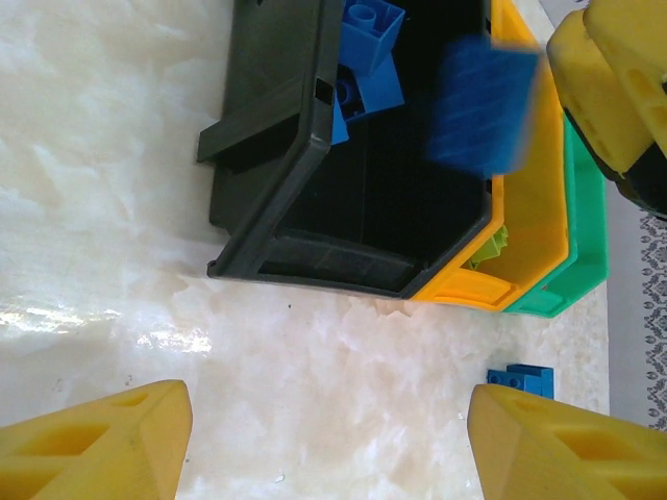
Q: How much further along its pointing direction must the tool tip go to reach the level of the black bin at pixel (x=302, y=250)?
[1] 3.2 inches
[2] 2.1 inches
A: 1
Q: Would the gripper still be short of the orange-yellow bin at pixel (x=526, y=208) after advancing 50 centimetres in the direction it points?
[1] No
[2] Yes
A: 1
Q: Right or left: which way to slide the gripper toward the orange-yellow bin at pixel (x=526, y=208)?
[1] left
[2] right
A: 2
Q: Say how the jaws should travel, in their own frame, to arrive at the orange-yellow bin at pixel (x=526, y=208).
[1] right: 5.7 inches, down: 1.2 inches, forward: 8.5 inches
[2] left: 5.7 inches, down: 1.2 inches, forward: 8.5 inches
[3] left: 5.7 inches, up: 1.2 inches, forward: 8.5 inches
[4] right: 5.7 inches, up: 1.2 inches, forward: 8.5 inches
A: 1
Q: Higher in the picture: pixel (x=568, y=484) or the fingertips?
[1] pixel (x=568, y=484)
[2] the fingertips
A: 2
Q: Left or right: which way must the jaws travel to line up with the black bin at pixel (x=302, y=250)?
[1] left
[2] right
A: 1
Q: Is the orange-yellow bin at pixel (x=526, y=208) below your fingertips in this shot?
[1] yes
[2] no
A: 2
